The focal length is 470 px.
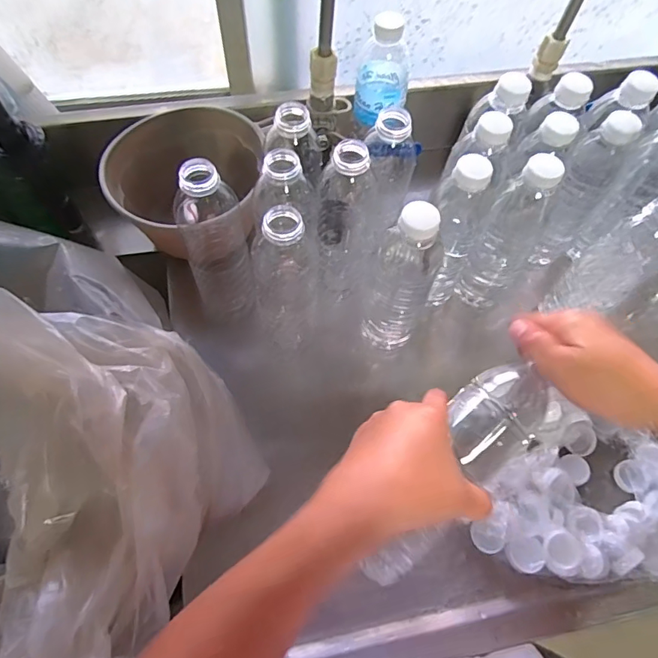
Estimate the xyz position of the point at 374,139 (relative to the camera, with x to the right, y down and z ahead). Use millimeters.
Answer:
(43, -179, 447)

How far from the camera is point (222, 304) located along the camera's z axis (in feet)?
1.790

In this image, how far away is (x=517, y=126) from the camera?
1.616 ft

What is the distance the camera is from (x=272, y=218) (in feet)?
1.222

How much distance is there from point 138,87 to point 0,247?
13.95 inches

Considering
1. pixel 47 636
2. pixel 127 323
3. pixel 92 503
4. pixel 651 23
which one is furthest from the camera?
pixel 651 23

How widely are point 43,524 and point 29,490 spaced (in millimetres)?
29

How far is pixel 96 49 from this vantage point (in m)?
0.615

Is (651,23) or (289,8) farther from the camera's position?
(651,23)

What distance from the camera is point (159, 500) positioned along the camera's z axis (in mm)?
379

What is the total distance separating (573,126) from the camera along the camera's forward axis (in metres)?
0.431

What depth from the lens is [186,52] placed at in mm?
638

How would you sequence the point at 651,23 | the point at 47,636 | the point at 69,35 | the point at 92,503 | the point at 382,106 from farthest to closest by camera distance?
the point at 651,23 → the point at 69,35 → the point at 382,106 → the point at 92,503 → the point at 47,636

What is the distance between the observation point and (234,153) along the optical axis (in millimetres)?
616

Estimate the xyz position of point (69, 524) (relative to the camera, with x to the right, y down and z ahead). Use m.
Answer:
(-0.211, 0.159, 0.385)

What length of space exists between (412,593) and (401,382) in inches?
8.41

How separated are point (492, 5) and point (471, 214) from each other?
0.319m

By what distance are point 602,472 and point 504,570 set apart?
148 millimetres

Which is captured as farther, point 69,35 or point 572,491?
point 69,35

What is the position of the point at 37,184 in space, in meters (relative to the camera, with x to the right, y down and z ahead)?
(-0.325, -0.161, 0.528)

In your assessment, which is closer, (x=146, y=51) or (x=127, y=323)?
(x=127, y=323)

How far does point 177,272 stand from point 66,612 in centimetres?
35.9

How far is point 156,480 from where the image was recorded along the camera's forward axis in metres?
0.376
